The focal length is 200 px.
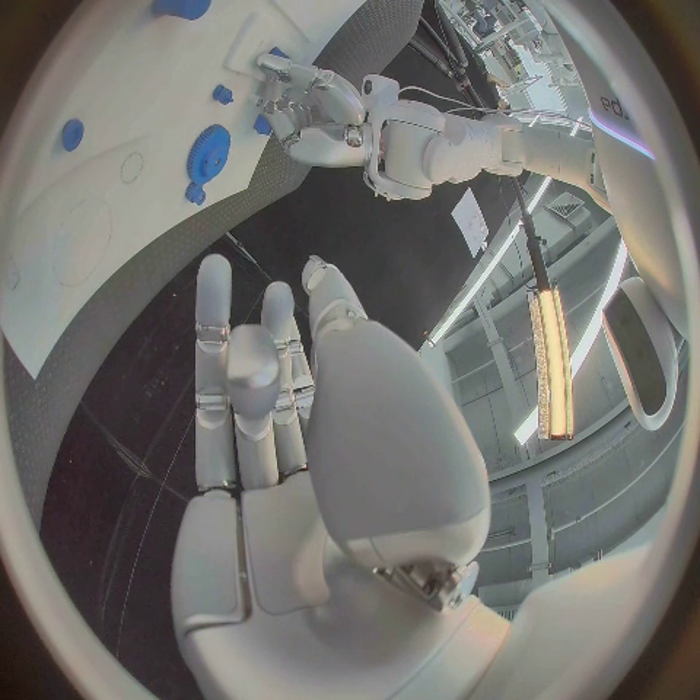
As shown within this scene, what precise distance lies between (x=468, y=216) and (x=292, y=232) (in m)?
1.07

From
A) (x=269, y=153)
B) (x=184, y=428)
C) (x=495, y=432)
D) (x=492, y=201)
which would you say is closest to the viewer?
(x=269, y=153)

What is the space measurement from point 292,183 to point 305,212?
16.40 inches

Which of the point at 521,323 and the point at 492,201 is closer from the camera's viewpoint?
the point at 492,201

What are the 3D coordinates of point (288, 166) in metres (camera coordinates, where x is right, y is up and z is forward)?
(-0.151, 0.385, 0.423)

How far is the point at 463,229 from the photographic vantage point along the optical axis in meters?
0.99

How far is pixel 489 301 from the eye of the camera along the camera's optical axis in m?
2.57

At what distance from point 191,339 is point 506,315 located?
359.9 centimetres

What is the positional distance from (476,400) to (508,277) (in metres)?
1.65

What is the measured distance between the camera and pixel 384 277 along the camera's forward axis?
1.14 m

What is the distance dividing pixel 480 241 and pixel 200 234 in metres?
1.43

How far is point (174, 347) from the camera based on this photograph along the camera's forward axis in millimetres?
590

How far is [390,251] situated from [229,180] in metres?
0.98

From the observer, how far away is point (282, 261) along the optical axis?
103.7cm

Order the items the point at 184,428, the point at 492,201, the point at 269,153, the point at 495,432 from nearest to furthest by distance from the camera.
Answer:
the point at 269,153 → the point at 184,428 → the point at 492,201 → the point at 495,432

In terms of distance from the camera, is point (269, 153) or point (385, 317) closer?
point (269, 153)

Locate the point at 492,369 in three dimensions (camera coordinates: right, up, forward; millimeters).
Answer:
(2130, -245, 2388)

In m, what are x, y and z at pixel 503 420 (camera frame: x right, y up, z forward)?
(2.115, -0.772, 2.061)

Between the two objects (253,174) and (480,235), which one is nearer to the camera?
(253,174)

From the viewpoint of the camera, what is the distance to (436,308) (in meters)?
1.25

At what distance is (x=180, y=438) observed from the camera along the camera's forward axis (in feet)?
1.75

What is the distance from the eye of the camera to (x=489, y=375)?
2402 mm

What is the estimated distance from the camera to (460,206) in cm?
95.4
